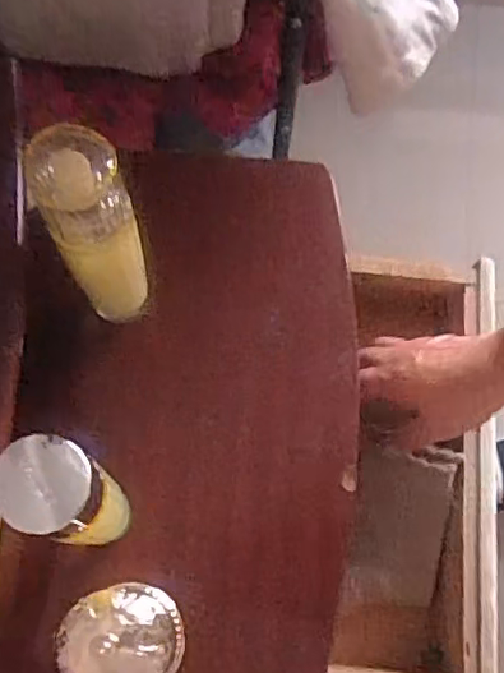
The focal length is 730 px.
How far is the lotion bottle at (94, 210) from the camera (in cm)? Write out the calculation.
Edge pixels: (57, 123), (118, 323)
Real size: about 12.2 cm
Size in pixels = sqrt((118 - 57)^2 + (323 - 123)^2) = 209 px
Distance = focal length * real size / size in pixels = 730 * 12.2 / 209 = 42.6 cm
